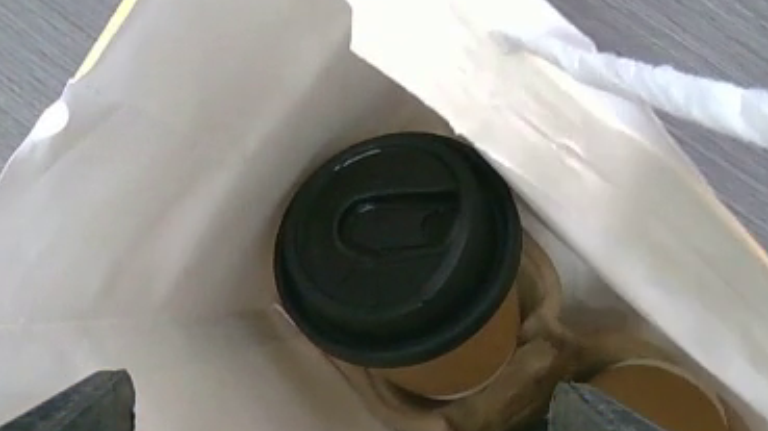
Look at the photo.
To line up with the black lid at (x=398, y=242), the gripper must shift right.
Along where the gripper points, the separation between its tips and the black lid at (x=398, y=242) is 104 mm.
